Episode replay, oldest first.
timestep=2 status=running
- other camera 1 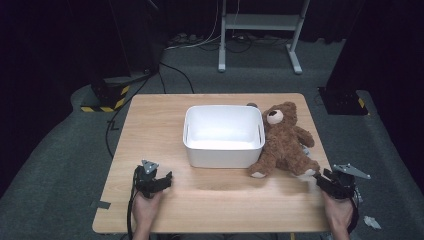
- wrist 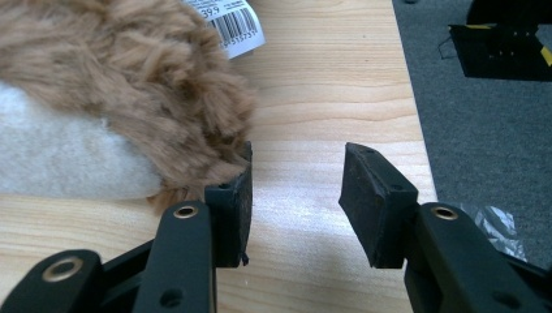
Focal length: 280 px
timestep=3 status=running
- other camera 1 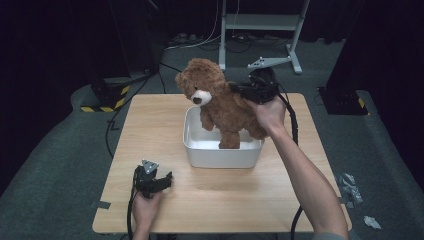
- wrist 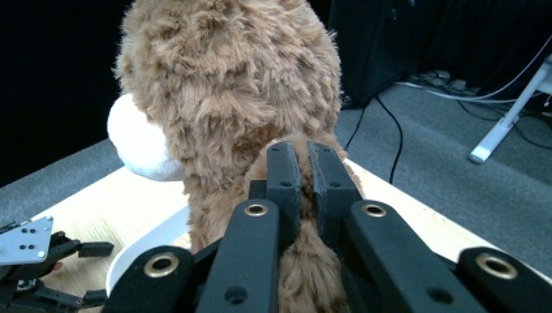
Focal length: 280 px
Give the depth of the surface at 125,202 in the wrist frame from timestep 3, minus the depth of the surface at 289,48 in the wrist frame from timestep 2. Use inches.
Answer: 10.9 inches
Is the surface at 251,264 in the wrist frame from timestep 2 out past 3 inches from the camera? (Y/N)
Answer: Y
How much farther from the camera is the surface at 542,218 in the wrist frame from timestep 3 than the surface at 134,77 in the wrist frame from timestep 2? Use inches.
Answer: 40.8 inches
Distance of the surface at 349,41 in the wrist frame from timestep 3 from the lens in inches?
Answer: 54.4 inches
